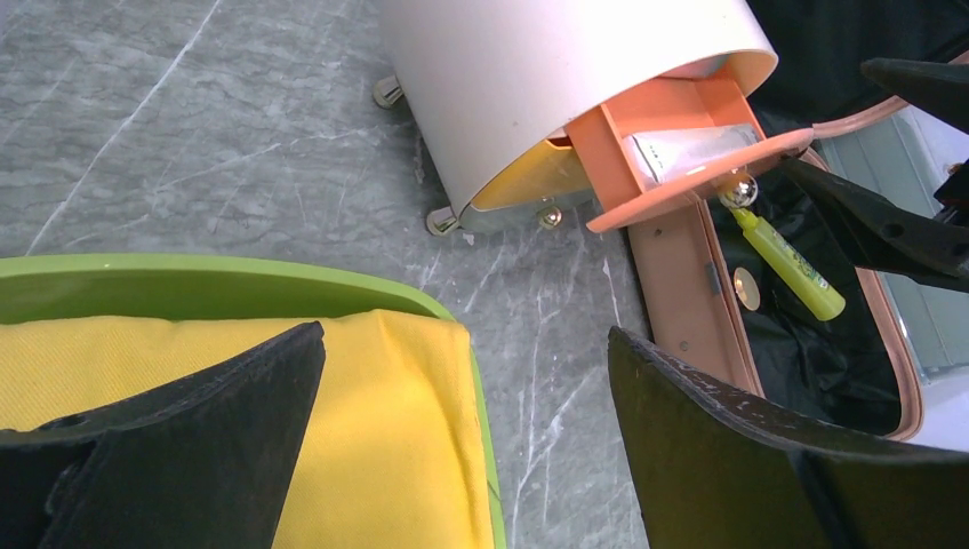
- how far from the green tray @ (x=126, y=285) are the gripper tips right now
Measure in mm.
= 180
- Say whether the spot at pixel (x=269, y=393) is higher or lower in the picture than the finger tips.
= lower
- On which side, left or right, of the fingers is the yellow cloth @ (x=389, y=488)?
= left
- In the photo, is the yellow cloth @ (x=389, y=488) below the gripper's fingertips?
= yes
